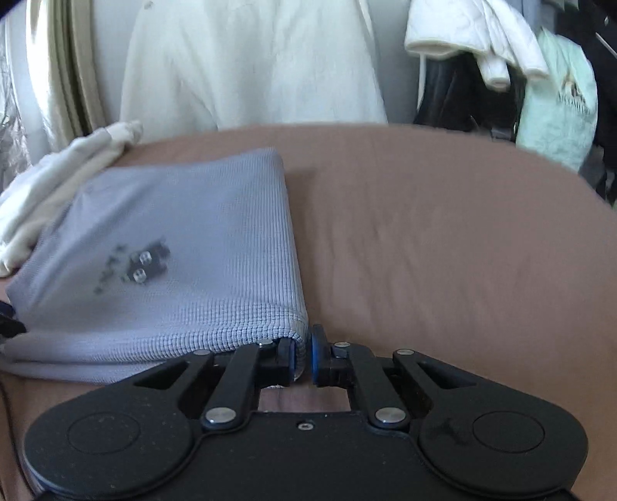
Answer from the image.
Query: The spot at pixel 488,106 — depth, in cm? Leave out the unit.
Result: 65.0
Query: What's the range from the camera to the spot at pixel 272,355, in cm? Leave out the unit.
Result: 9.9
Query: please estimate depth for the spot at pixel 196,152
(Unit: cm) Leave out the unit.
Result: 46.8
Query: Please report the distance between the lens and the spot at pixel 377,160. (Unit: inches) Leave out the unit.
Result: 14.9
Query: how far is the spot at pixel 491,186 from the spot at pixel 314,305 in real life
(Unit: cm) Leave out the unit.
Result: 32.2
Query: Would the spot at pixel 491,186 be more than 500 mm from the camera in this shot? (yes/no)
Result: no
